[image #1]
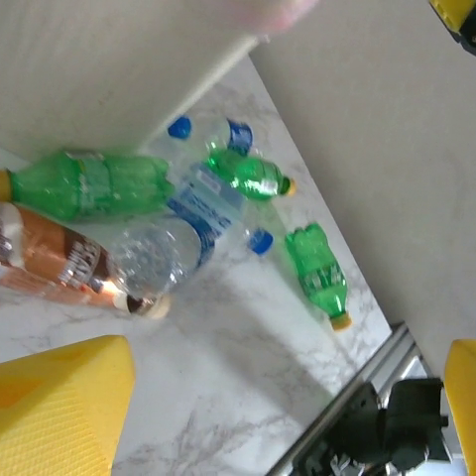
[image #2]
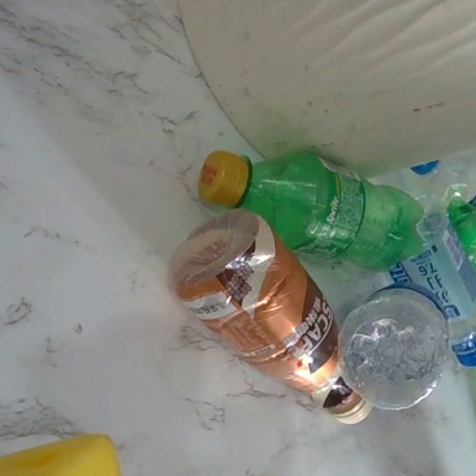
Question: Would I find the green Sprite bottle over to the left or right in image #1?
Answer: left

